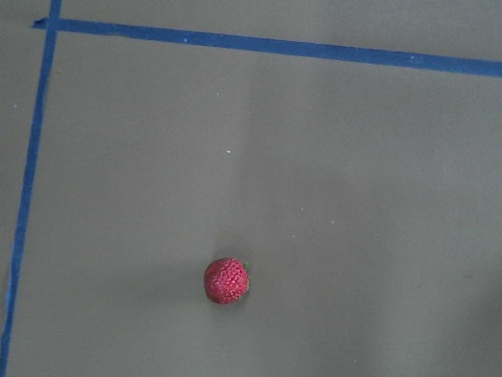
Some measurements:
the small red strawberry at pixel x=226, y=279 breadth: 2.9 cm
